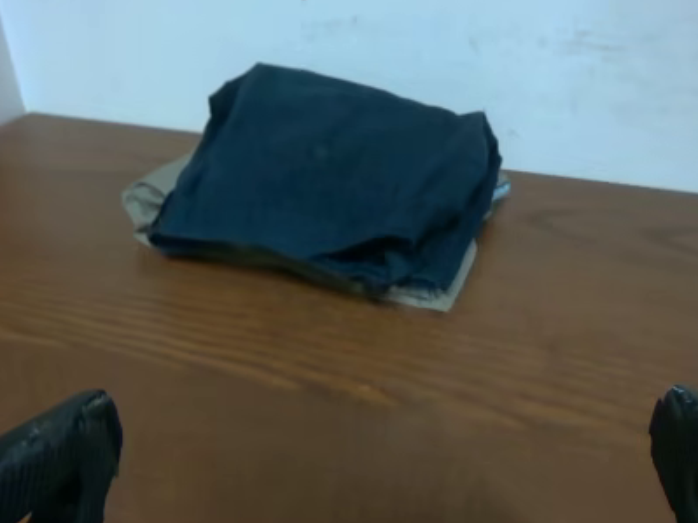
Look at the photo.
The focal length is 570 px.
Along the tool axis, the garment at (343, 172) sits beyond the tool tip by 34.4 cm.
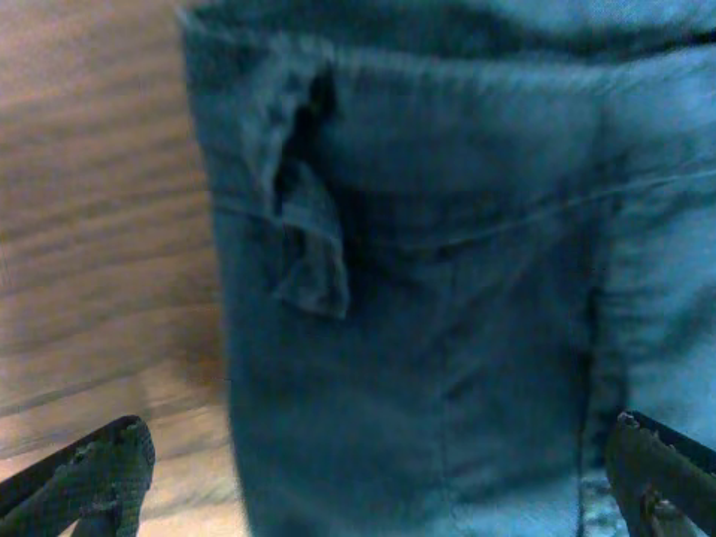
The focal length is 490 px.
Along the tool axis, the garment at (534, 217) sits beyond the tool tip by 2.0 cm.
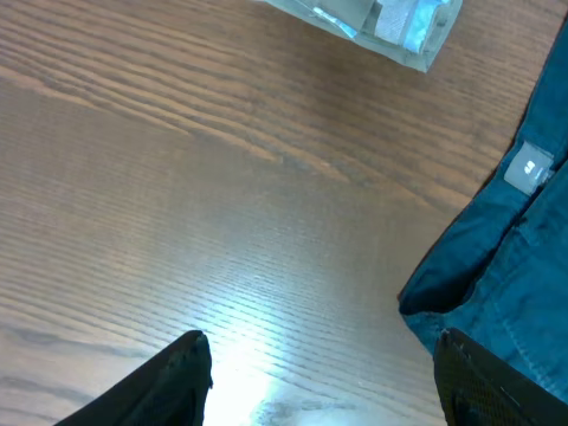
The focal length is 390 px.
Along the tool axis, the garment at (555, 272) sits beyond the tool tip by 20.6 cm.
